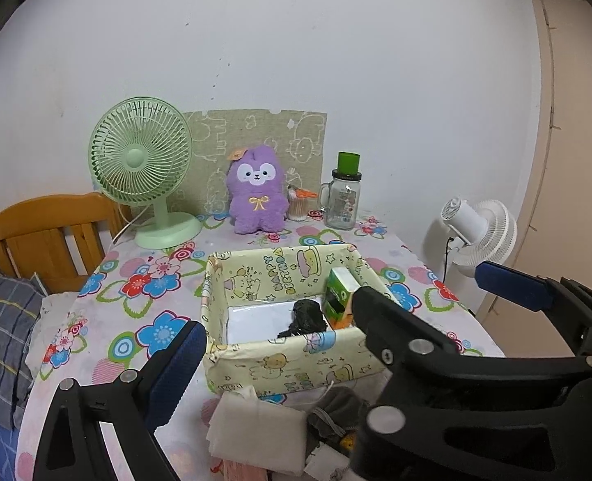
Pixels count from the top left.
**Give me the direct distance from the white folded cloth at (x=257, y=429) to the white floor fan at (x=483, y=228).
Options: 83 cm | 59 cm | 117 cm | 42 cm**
83 cm

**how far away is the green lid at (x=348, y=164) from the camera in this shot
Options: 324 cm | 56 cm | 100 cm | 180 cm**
56 cm

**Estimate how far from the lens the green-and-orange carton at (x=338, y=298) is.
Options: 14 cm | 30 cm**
30 cm

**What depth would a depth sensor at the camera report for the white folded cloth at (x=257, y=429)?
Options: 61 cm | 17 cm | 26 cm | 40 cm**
17 cm

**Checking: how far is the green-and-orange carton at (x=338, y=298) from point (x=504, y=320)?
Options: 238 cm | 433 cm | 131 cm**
131 cm

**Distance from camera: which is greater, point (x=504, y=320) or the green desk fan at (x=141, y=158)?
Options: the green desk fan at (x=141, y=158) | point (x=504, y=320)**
point (x=504, y=320)

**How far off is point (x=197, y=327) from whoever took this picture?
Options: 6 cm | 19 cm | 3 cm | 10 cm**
10 cm

